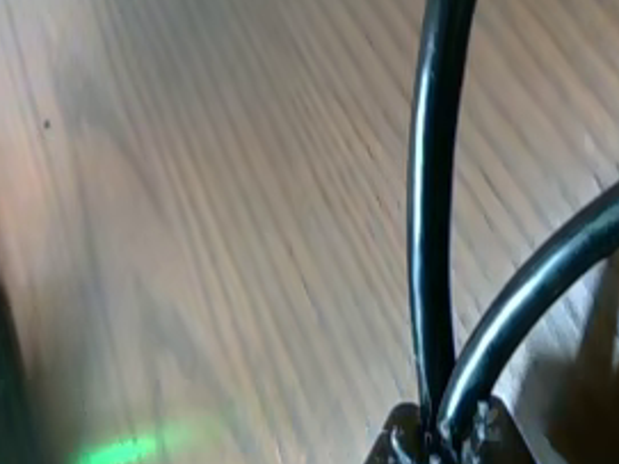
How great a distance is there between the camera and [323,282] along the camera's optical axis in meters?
0.138

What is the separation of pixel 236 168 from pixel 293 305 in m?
0.034

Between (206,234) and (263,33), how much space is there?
0.053 meters

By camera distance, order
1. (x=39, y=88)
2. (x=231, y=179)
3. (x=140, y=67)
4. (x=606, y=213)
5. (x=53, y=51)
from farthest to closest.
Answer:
(x=39, y=88)
(x=53, y=51)
(x=140, y=67)
(x=231, y=179)
(x=606, y=213)

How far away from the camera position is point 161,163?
20.1 cm

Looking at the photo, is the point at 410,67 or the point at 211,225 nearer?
the point at 410,67

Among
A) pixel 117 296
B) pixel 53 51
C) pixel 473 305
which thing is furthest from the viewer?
pixel 53 51

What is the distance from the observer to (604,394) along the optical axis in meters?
0.086

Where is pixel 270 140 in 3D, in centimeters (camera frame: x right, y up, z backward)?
(-0.7, 1.8, -14.9)

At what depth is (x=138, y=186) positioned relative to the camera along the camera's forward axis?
216mm

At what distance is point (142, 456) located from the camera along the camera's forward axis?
23.8 centimetres

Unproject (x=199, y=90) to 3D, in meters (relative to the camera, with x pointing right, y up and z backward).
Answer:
(-0.024, 0.033, -0.175)

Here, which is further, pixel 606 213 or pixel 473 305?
pixel 473 305

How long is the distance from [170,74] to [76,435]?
17.0 centimetres

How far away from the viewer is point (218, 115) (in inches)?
6.62

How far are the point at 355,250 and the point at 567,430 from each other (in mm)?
49

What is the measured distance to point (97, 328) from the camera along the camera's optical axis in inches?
10.40

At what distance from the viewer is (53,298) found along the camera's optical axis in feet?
1.021

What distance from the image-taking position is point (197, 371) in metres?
0.194

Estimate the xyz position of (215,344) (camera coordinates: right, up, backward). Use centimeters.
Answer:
(-2.1, -2.6, -18.3)

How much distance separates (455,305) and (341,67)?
0.150ft

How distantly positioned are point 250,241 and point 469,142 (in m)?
0.072
